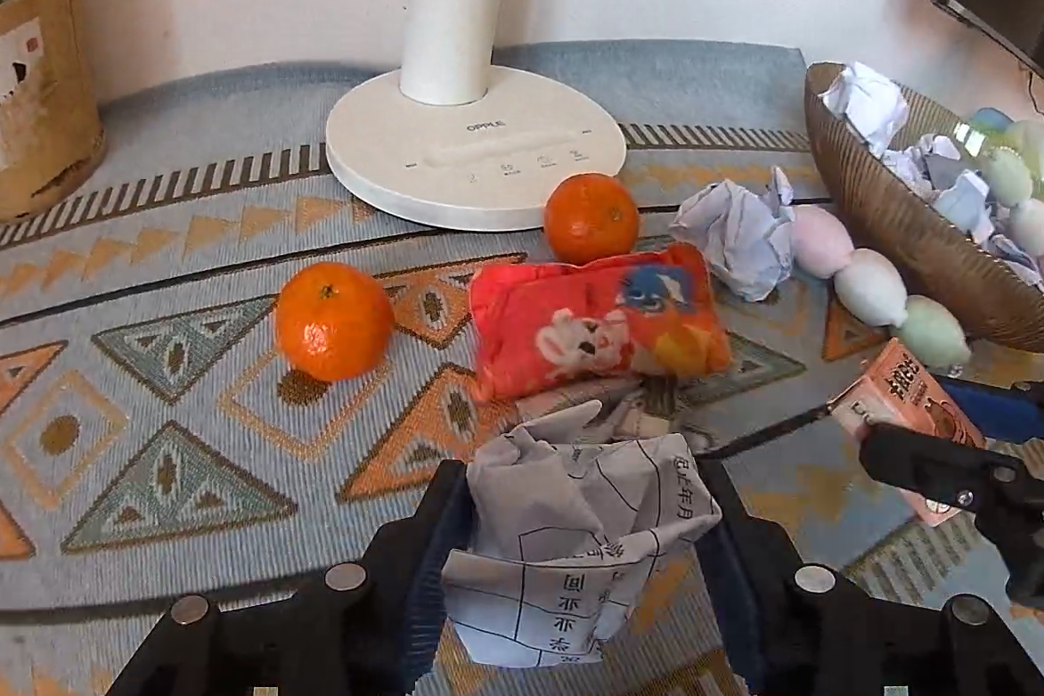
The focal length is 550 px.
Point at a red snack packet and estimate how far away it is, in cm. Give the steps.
Pixel: (550, 326)
Opposite edges: (478, 333), (713, 307)
Size in pixels = √((713 - 478)² + (333 - 307)²) = 236 px
True size ≈ 7.9 cm
Depth = focal length · true size / size in pixels = 550 · 7.9 / 236 = 18.4 cm
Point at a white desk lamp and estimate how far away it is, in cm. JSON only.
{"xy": [446, 141], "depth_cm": 24.7}
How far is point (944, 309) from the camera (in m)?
0.221
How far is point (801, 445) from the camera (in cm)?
19.4
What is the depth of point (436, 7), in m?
0.231
